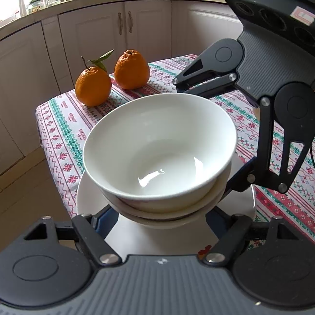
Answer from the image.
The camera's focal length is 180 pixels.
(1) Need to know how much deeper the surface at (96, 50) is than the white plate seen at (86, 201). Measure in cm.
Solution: Approx. 67.8 cm.
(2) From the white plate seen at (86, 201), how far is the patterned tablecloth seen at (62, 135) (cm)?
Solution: Approx. 18.0 cm.
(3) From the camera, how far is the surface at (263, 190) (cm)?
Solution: Approx. 21.7 cm.
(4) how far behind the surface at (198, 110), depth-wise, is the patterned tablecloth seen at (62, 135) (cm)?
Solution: Approx. 15.0 cm.
